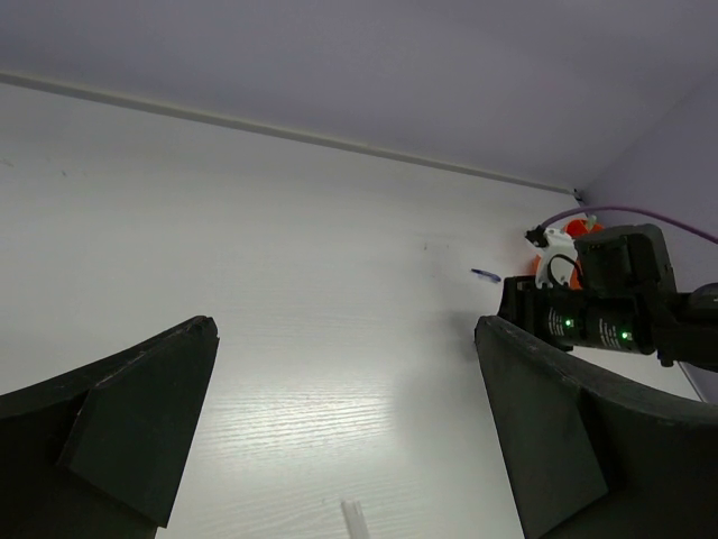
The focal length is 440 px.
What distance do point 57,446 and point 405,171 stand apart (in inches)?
27.91

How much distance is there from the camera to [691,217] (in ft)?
2.61

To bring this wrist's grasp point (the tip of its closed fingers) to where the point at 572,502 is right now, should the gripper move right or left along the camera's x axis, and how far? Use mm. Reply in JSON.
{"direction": "right", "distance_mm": 46}

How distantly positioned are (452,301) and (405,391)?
0.17 m

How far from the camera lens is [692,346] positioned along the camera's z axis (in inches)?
13.89

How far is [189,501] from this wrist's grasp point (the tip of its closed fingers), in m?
0.29

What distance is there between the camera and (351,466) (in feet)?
1.38

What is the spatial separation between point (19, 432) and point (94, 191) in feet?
1.61

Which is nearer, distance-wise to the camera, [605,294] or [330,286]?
[605,294]

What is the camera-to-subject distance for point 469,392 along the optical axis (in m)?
0.53

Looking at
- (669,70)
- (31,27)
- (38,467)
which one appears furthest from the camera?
(669,70)

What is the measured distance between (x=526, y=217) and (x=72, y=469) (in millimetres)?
834

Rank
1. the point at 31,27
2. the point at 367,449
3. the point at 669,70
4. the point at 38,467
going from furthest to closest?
the point at 669,70
the point at 31,27
the point at 367,449
the point at 38,467

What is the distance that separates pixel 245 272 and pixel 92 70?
0.35 m

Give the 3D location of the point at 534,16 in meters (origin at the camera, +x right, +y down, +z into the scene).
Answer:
(0.249, -0.375, 0.627)

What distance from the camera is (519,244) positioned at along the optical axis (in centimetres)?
75.4

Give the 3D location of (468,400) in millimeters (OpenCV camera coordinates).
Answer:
(126, 148, 522)

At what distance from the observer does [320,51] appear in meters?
0.61

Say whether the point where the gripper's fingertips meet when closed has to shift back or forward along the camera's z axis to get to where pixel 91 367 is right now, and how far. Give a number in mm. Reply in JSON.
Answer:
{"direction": "back", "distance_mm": 51}

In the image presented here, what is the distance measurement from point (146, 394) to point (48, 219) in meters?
0.44

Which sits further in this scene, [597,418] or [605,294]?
[605,294]

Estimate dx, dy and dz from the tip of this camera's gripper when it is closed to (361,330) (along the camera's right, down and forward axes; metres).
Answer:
(0.005, 0.048, 0.368)

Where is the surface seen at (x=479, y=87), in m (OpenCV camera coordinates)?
(0.191, -0.308, 0.711)

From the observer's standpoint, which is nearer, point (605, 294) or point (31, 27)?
point (605, 294)

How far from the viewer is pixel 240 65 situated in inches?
23.73

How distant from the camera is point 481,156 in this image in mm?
847

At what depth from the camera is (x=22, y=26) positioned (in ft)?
1.68
